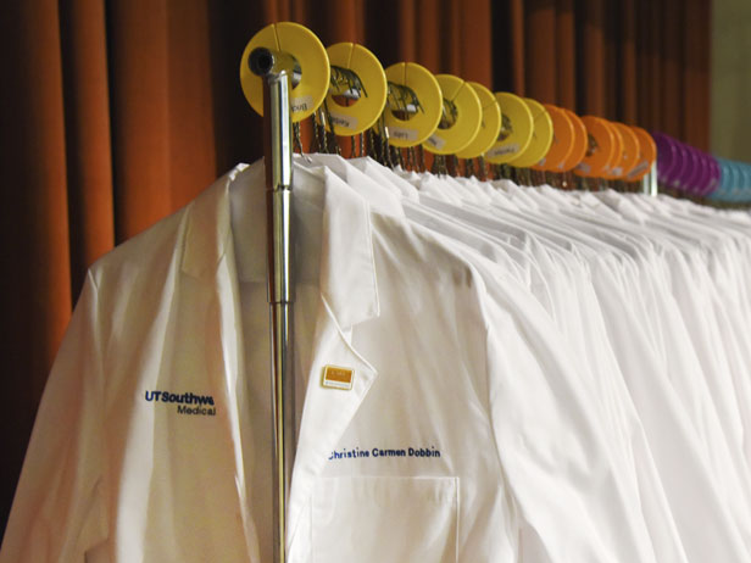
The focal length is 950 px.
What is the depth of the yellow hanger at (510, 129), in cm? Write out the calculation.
Endpoints: (513, 94), (501, 164)
True size ≈ 11.5 cm
Size in pixels = sqrt((513 - 501)^2 + (164 - 94)^2) = 71 px
Distance from the camera = focal length * true size / size in pixels = 950 * 11.5 / 71 = 153.9 cm
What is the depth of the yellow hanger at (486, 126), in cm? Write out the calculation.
Endpoints: (479, 83), (468, 159)
True size ≈ 11.3 cm
Size in pixels = sqrt((479 - 468)^2 + (159 - 83)^2) = 77 px
Distance from the camera = focal length * true size / size in pixels = 950 * 11.3 / 77 = 139.4 cm
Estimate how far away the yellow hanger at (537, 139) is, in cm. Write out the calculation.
Endpoints: (537, 101), (523, 168)
True size ≈ 11.5 cm
Size in pixels = sqrt((537 - 523)^2 + (168 - 101)^2) = 68 px
Distance from the camera = focal length * true size / size in pixels = 950 * 11.5 / 68 = 160.7 cm
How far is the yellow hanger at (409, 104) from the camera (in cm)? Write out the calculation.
Endpoints: (411, 62), (411, 147)
True size ≈ 11.1 cm
Size in pixels = 147 - 62 = 85 px
Distance from the camera = focal length * true size / size in pixels = 950 * 11.1 / 85 = 124.1 cm
